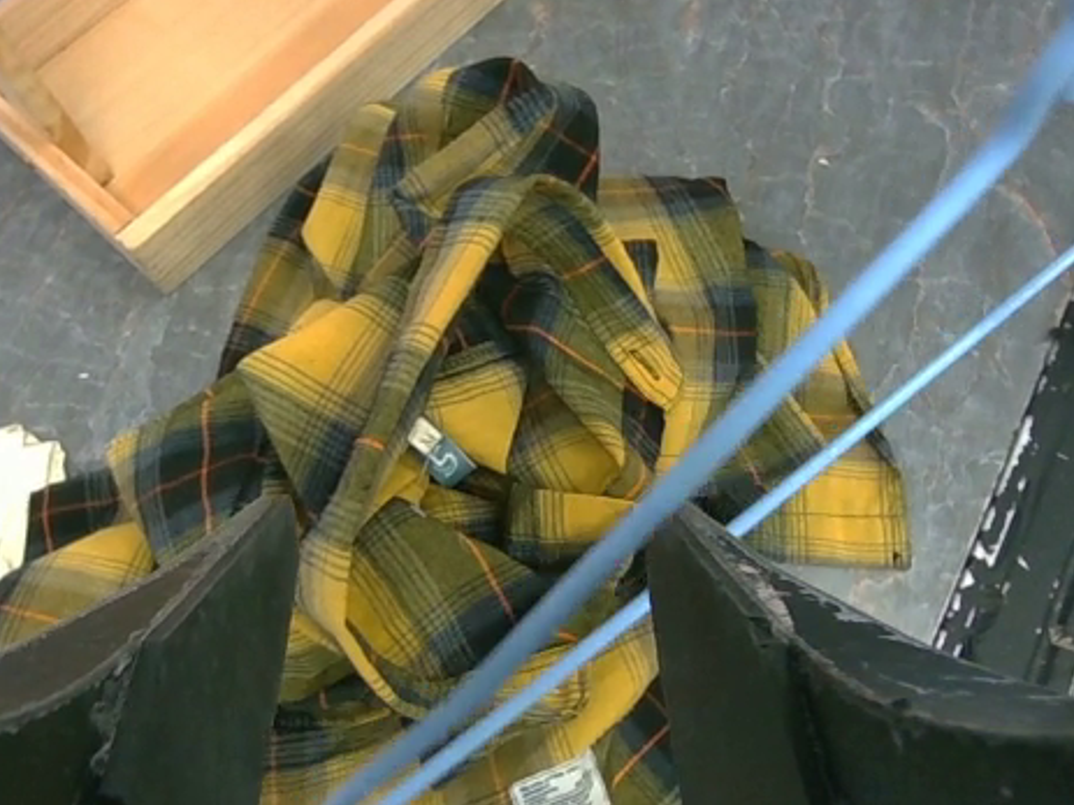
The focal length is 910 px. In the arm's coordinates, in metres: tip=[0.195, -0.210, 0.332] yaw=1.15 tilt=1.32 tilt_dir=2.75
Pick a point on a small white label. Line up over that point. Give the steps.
Small white label: at (562, 799)
Going straight down, the gripper lands at: (563, 706)
Offset right in the image ≈ 0.000 m
Offset up in the image ≈ -0.042 m
Image right, in the arm's axes = (cos(yaw), sin(yaw)) = (cos(1.15), sin(1.15)) = (0.408, 0.913)
Image up, in the arm's axes = (-sin(yaw), cos(yaw)) = (-0.913, 0.408)
Move = offset right × image right + offset up × image up = 0.000 × (0.408, 0.913) + (-0.042) × (-0.913, 0.408) = (0.038, -0.017) m
Target = tip + move = (0.195, -0.210) + (0.038, -0.017) = (0.233, -0.227) m
Length of the move = √(0.038² + (-0.017)²) = 0.042 m
Lined up before moving (within 0.02 m)? 0.042 ≥ 0.02, so no
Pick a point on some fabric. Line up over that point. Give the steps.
Fabric: at (458, 277)
Going straight down, the gripper lands at: (563, 706)
Offset right in the image ≈ -0.021 m
Offset up in the image ≈ 0.126 m
Image right, in the arm's axes = (cos(yaw), sin(yaw)) = (cos(1.15), sin(1.15)) = (0.408, 0.913)
Image up, in the arm's axes = (-sin(yaw), cos(yaw)) = (-0.913, 0.408)
Move = offset right × image right + offset up × image up = -0.021 × (0.408, 0.913) + 0.126 × (-0.913, 0.408) = (-0.124, 0.032) m
Target = tip + move = (0.195, -0.210) + (-0.124, 0.032) = (0.071, -0.178) m
Length of the move = √((-0.124)² + 0.032²) = 0.128 m
Lined up before moving (within 0.02 m)? 0.128 ≥ 0.02, so no
